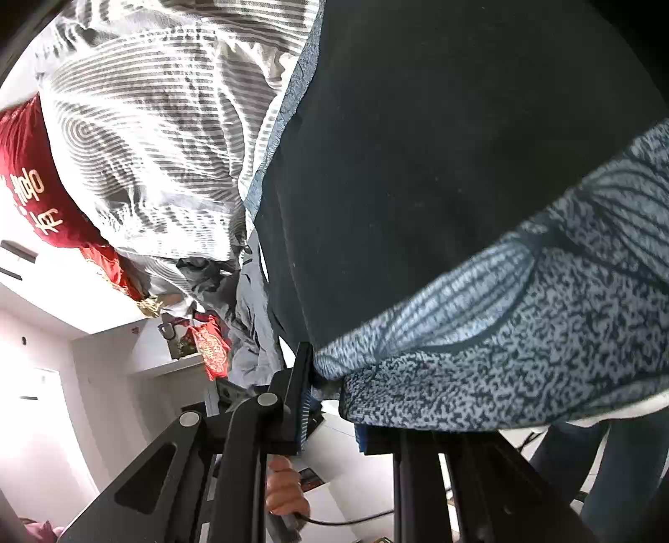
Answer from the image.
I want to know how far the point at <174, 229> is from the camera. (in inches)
Maybe 23.6 in.

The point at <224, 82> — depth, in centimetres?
Somewhere near 27.4 cm.

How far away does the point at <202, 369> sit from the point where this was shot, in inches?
Maybe 112.8 in.

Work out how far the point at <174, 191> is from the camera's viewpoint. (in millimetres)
480 mm.

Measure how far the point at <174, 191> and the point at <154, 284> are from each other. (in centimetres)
Somewhere around 70.0 cm.

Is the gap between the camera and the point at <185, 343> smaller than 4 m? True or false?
True.

